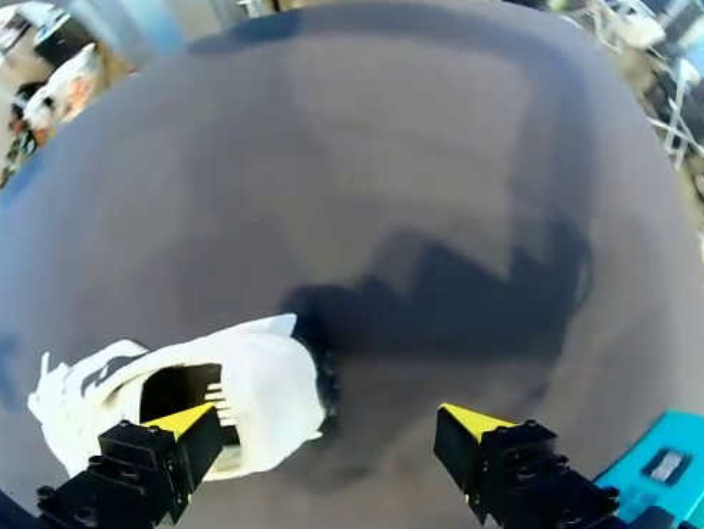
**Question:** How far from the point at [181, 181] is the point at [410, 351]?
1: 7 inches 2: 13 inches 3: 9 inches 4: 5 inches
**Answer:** 3: 9 inches

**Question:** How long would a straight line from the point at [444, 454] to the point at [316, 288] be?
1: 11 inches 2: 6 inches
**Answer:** 2: 6 inches

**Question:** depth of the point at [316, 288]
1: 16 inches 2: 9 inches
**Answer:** 2: 9 inches

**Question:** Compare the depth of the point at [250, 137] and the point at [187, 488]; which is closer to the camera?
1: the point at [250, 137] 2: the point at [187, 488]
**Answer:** 2: the point at [187, 488]

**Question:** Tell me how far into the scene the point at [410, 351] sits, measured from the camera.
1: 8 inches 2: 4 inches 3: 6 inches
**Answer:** 1: 8 inches

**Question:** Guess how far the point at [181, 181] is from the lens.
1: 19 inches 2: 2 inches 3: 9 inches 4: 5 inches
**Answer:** 3: 9 inches

